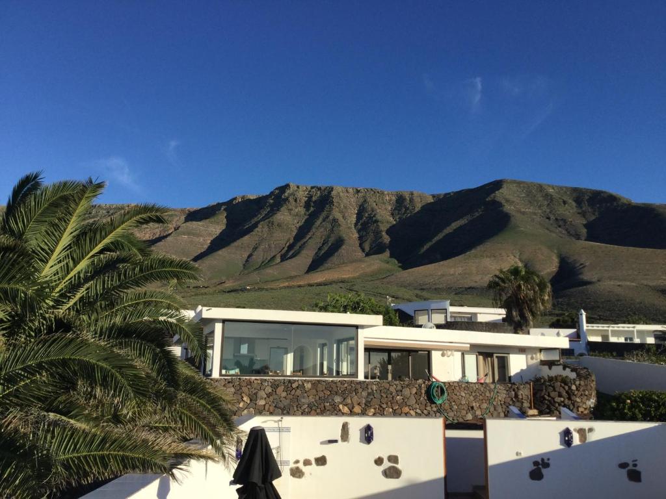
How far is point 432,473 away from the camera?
11.7 m

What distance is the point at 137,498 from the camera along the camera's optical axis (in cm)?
638

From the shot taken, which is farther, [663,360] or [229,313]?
[663,360]

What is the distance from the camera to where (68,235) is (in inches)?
333

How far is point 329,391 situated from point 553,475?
31.9 feet

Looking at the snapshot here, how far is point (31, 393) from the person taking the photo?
6.72 metres

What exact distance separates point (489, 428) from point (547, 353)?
1757cm

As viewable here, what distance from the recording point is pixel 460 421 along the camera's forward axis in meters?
22.7

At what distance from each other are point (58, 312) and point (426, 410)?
16.7 metres

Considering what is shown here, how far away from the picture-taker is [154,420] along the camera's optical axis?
941 cm

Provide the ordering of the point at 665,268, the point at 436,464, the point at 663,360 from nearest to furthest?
1. the point at 436,464
2. the point at 663,360
3. the point at 665,268

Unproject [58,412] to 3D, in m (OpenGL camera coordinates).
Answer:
(-3.50, -2.08, -7.40)

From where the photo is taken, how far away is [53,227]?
859cm

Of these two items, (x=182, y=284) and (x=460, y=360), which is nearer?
(x=182, y=284)

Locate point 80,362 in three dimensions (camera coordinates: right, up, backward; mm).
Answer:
(-2842, -1277, -6523)

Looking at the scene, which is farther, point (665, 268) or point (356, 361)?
point (665, 268)

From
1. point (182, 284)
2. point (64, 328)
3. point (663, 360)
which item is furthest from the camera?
point (663, 360)

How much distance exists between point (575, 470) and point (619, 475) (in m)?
0.93

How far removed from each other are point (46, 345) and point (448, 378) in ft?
66.8

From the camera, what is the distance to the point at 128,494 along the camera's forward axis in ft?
20.6

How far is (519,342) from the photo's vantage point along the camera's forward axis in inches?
1040

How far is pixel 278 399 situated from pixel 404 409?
5083mm

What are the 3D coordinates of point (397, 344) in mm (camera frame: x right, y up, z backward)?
(2580, -3812, -23359)
